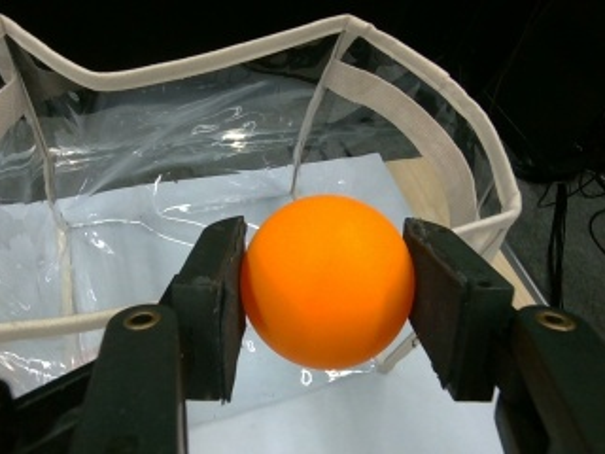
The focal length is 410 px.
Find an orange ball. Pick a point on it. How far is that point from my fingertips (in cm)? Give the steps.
Where the fingertips would meet: at (322, 258), depth ≈ 11.2 cm
Orange ball: at (326, 267), depth ≈ 8.6 cm
Ahead = object depth - fingertip depth = 8.6 - 11.2 = -2.6 cm
Right of the fingertips ≈ -0.1 cm
Down from the fingertips ≈ 0.0 cm
Total distance = √(ahead² + right² + down²) = √((-2.6)² + (-0.1)² + 0.0²) = 2.6 cm
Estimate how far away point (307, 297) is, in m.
0.09
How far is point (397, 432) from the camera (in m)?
0.33
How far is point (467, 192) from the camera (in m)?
0.26
